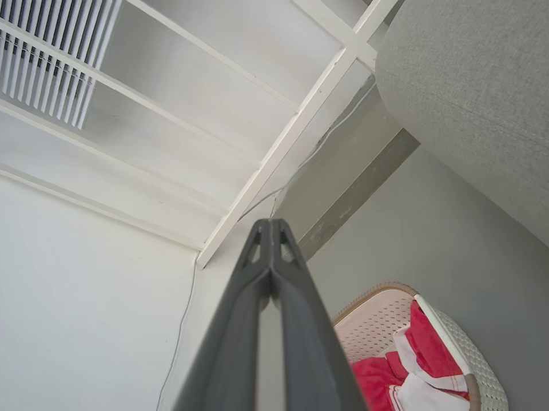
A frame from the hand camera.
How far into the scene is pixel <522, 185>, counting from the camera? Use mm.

205 mm.

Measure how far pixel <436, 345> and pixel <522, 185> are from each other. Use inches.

11.5 in.

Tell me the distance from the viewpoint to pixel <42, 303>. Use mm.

778 mm.

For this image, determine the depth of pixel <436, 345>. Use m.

0.399 m.

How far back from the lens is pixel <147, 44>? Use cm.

82.0 cm.

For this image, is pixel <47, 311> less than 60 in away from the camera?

Yep.

